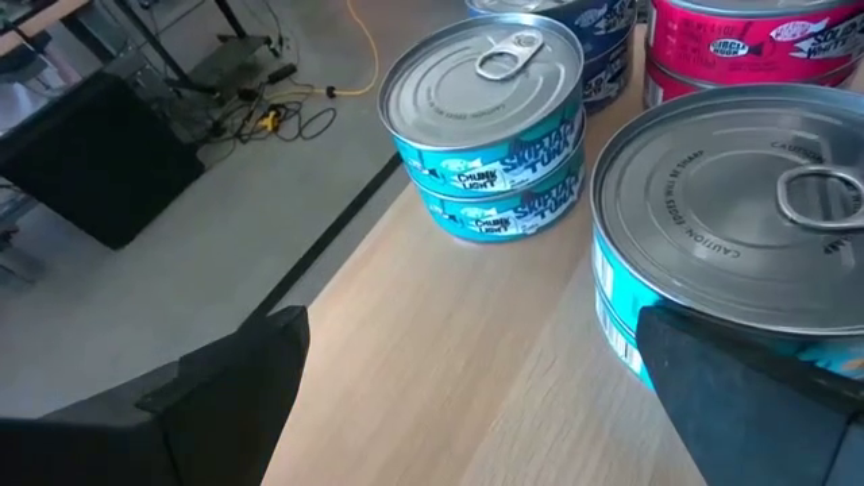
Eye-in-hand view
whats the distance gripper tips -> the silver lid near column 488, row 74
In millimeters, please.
Roughly 112 mm
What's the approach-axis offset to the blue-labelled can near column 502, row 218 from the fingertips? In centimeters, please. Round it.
Roughly 8 cm
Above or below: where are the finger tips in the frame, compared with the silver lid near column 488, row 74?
Below
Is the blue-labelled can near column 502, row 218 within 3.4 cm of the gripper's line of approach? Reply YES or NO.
YES
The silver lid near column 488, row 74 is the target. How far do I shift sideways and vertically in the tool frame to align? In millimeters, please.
Right by 11 mm, up by 61 mm
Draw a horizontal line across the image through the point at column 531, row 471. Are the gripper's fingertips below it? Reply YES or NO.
NO
